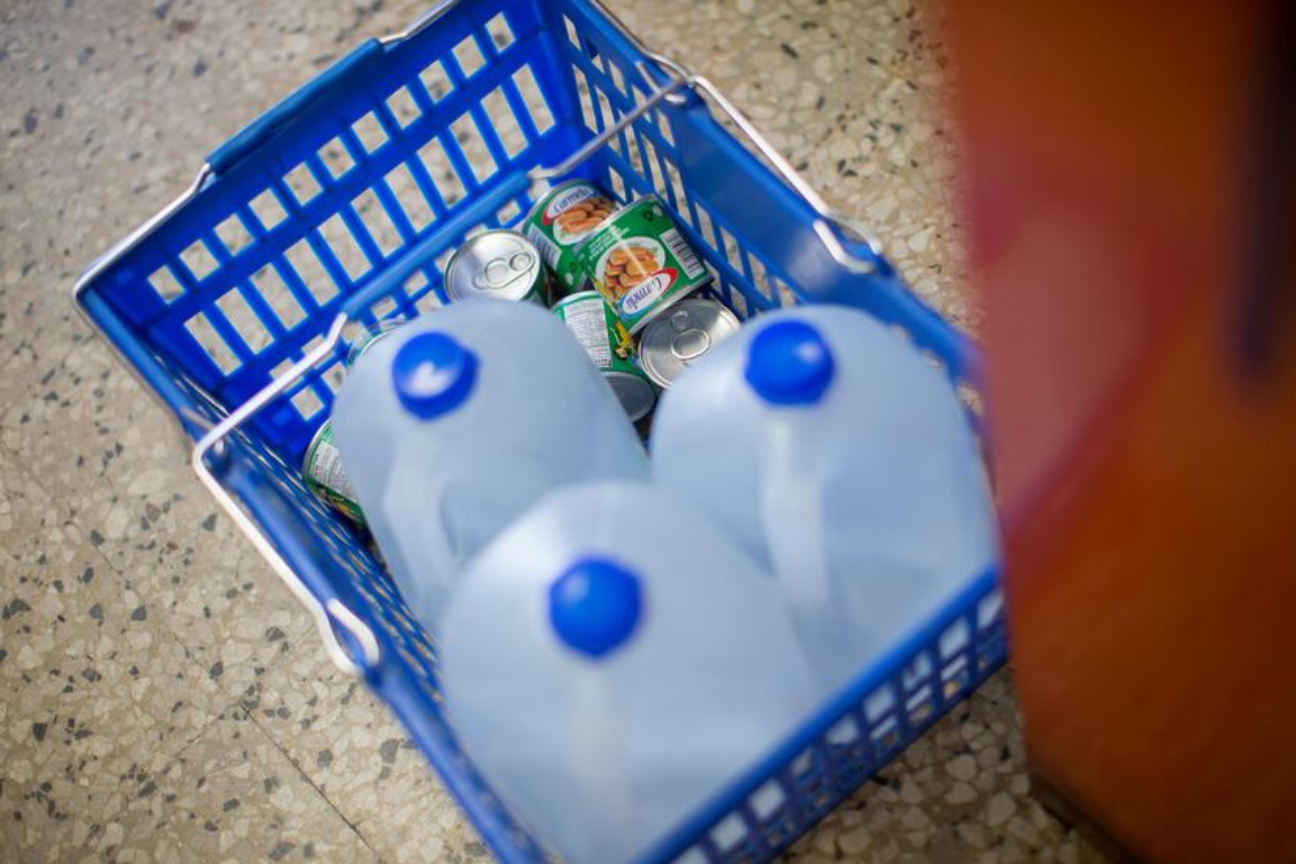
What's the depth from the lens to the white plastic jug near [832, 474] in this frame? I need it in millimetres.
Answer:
908 millimetres.
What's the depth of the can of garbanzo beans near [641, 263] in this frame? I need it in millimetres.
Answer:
1100 millimetres.
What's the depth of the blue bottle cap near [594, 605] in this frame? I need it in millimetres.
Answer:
816 millimetres.
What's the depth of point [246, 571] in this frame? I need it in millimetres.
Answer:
1184 millimetres.
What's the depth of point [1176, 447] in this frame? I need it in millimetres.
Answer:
632 millimetres.
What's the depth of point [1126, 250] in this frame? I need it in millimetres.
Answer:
596 millimetres.
